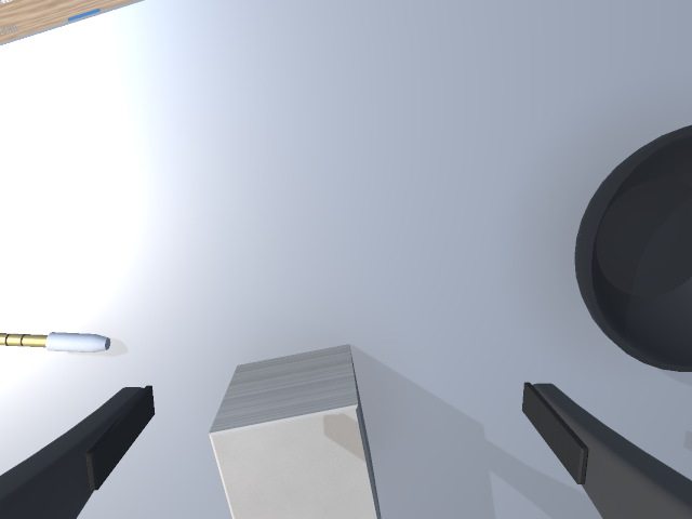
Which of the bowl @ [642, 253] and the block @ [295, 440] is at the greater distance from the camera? The bowl
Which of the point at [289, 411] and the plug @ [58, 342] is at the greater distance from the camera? The plug @ [58, 342]
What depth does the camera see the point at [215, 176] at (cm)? 22.8 centimetres
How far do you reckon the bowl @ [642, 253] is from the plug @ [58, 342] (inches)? 12.2 inches
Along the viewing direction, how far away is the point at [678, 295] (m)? 0.247 metres
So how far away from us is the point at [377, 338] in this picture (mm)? 251 millimetres
